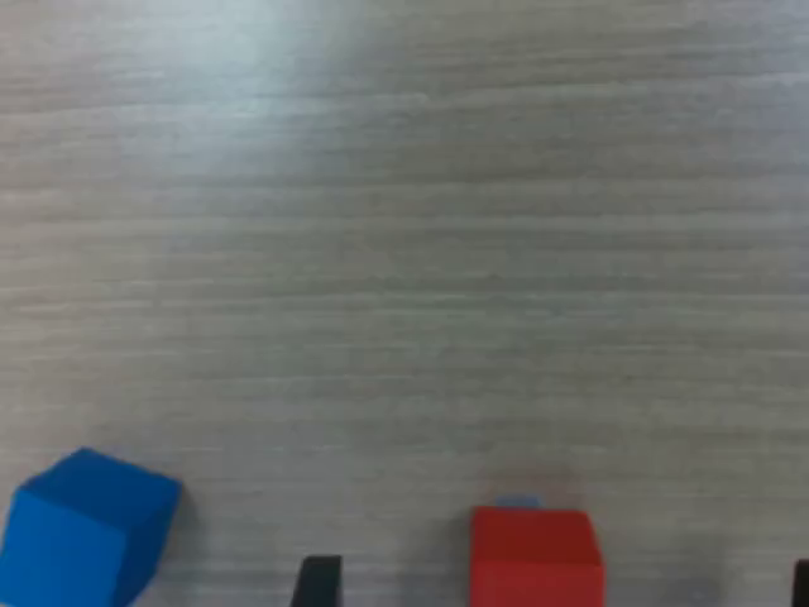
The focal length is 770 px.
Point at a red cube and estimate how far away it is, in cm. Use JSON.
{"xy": [535, 557], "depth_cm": 14.9}
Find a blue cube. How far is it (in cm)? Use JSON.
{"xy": [91, 519], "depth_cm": 15.4}
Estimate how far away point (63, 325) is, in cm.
17.6
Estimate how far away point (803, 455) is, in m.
0.164
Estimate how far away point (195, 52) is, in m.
0.164
